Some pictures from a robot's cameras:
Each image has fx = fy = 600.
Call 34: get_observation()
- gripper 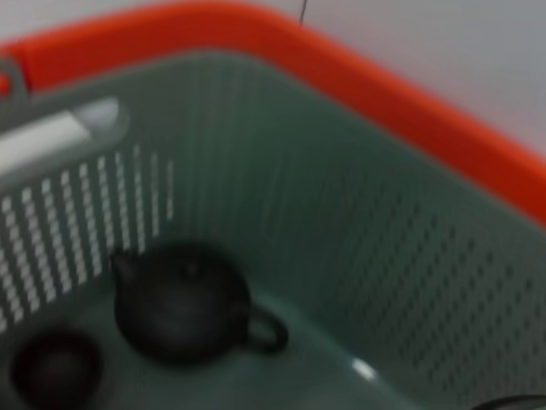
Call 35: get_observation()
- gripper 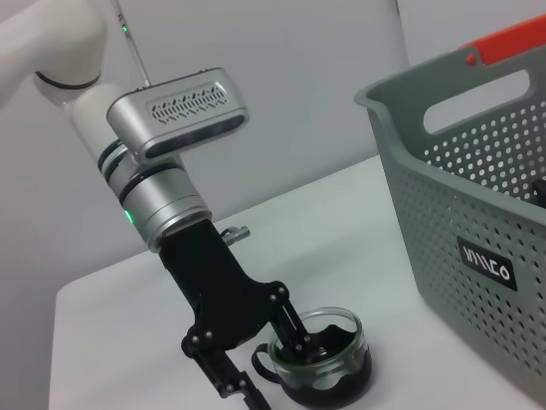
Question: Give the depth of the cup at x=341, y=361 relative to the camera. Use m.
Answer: ~0.430 m

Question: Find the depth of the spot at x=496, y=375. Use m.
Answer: ~0.430 m

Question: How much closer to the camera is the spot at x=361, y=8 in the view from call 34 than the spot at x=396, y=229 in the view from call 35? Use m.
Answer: 0.385 m

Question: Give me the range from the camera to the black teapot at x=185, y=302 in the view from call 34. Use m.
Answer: ~0.341 m

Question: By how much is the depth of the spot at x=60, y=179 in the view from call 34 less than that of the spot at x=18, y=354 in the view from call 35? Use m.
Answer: 0.588 m

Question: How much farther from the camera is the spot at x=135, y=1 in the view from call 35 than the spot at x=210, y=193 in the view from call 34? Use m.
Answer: 0.390 m

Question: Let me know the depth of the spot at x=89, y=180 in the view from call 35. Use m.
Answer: ~0.824 m

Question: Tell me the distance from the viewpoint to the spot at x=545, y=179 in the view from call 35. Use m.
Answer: ~0.585 m

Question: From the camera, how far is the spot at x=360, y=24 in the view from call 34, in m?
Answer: ~0.293 m

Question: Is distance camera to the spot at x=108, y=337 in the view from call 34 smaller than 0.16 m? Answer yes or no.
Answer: No

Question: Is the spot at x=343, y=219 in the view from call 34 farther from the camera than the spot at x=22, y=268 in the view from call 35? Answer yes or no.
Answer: No

